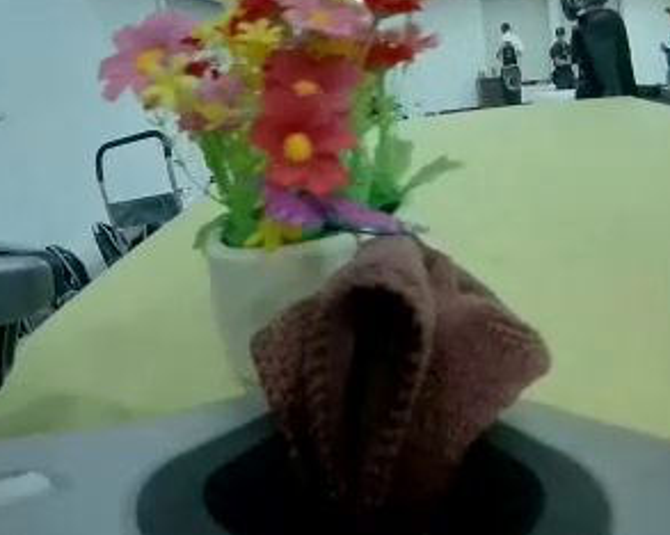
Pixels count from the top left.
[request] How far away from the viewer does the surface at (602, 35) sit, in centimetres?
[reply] ~69.1 cm
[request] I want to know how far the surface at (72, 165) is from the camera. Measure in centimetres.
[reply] ~210.6 cm
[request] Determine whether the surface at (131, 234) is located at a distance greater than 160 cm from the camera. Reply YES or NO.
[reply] YES
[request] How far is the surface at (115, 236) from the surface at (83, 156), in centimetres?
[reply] ~82.6 cm
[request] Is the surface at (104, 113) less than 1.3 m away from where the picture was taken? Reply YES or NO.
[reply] NO
